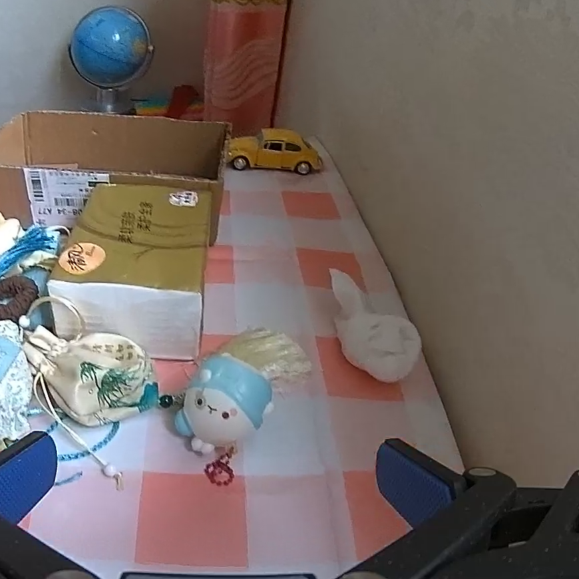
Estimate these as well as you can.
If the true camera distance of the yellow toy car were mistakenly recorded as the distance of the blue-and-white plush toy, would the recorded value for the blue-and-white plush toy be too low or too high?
too high
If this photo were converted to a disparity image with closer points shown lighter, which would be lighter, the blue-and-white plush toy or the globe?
the blue-and-white plush toy
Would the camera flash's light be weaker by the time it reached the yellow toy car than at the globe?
no
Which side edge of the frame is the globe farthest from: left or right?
right
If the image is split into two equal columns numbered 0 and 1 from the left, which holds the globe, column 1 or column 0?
column 0
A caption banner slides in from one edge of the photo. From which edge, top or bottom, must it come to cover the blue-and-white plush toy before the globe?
bottom
